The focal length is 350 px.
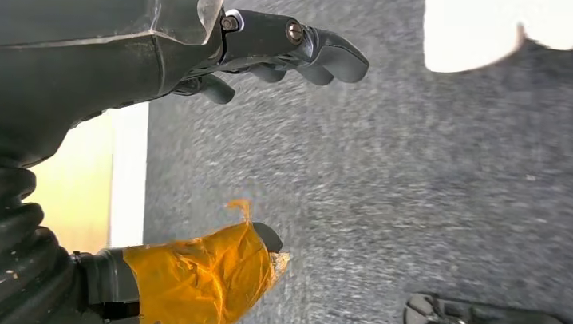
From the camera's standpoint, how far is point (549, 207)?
47.9 cm

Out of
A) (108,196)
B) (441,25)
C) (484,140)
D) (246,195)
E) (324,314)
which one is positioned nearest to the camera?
(441,25)

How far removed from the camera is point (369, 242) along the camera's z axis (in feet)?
2.18

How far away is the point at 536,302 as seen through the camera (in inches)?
18.84

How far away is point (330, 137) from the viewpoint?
0.74 meters

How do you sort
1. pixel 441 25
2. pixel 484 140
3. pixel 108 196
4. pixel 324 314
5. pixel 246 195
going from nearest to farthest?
pixel 441 25 < pixel 484 140 < pixel 324 314 < pixel 246 195 < pixel 108 196

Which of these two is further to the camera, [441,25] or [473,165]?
[473,165]

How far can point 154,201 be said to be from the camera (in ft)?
4.21

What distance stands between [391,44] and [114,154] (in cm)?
106.2

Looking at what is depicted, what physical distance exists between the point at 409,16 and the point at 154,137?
1.01 m

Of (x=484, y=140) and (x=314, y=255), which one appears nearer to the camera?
(x=484, y=140)

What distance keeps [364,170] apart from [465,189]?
0.612ft

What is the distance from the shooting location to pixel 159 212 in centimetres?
124.9

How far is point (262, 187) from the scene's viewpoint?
0.88 meters

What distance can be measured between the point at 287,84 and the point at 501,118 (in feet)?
1.52

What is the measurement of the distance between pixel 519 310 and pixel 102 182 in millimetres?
1262

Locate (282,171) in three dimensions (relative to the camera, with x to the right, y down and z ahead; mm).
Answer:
(-12, 24, 836)

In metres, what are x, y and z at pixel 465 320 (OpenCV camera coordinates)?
(0.262, 0.232, 0.504)

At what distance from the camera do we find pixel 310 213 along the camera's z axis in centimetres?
76.5

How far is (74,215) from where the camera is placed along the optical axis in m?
1.16

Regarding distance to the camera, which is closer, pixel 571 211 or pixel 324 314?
pixel 571 211

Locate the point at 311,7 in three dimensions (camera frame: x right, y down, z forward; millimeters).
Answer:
(58, -359, 808)

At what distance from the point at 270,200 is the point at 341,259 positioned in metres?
0.24
